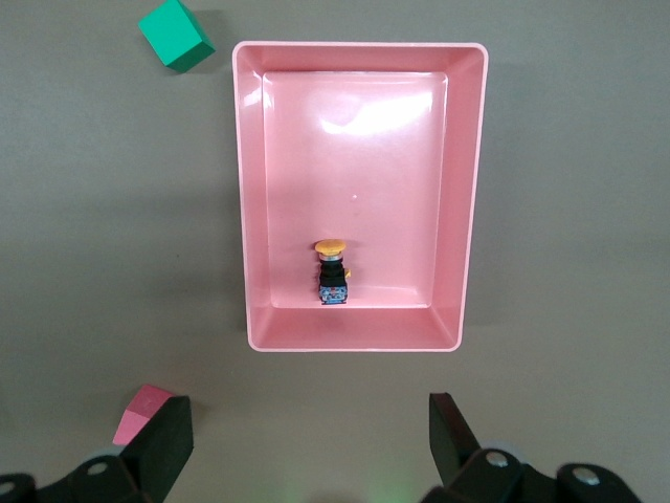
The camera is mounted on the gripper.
What left-right and up-down translation of the end effector aligns it with the green foam cube at (x=177, y=33), leaving depth alone?
[a] right 152 mm, down 257 mm [b] left 152 mm, down 257 mm [c] left 152 mm, up 257 mm [d] right 152 mm, up 257 mm
[c]
How far does the hand need to go straight ahead to be even with the green foam cube at (x=177, y=33)?
[a] 286 mm [b] 146 mm
[a]
how far forward along the tool axis is the button at (x=331, y=271) relative to the finger tips
[a] 349 mm [b] 561 mm [c] 903 mm
[a]
What is the lateral distance, with direction, from the gripper tips to the button at (x=331, y=271)? Roughly is fine.
right 7 mm
